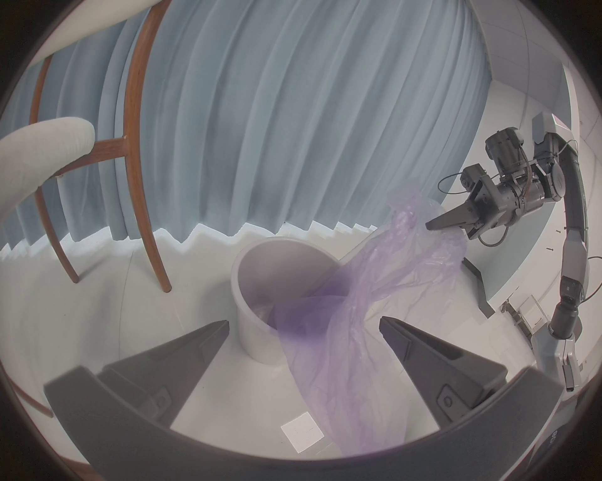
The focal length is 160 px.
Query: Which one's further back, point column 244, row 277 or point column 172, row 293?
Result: point column 172, row 293
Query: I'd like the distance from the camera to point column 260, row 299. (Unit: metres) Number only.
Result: 0.42
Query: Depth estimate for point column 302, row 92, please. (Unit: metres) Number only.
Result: 0.43
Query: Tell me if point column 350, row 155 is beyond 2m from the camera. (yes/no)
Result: No.
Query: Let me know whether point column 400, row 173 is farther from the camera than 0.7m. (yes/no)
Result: Yes.
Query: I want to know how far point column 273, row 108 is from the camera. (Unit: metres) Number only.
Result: 0.47
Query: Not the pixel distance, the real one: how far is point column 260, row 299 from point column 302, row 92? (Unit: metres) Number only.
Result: 0.66
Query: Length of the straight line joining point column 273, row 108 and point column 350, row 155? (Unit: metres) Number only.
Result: 0.43
